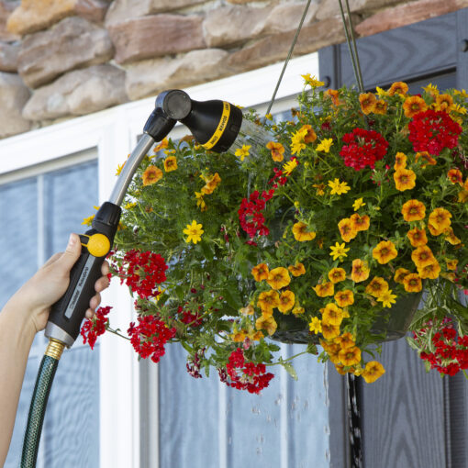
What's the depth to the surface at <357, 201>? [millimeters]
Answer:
1298 millimeters
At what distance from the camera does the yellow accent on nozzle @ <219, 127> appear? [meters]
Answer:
1.299 meters
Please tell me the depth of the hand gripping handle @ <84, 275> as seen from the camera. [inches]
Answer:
50.3 inches
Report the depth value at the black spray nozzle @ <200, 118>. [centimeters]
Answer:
130.2 centimeters
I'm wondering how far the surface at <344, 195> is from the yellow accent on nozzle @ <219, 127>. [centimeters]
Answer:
17.1 centimeters
